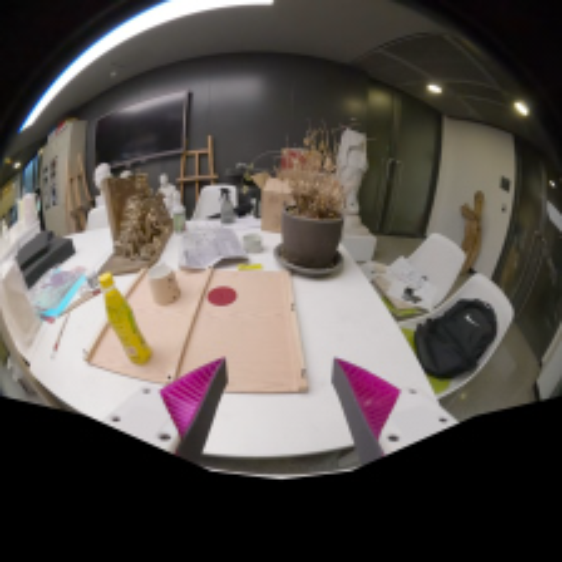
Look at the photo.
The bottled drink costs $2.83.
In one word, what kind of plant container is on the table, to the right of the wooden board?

Pot

what depth is point 307,435 at
Answer in metres.

0.33 metres

Guess how far the black bag near 455,337 is from the lens. Answer in metres.

0.71 metres

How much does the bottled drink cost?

The bottled drink costs $2.83.

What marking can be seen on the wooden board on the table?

The wooden board has a red circle on it.

Please tell me the depth of the spot near 222,327 as seen from the camera. Answer in metres.

0.55 metres

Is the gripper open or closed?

The gripper is open.

Looking at this photo, would you say point 274,232 is nearer to the camera than point 294,407? True or false?

False

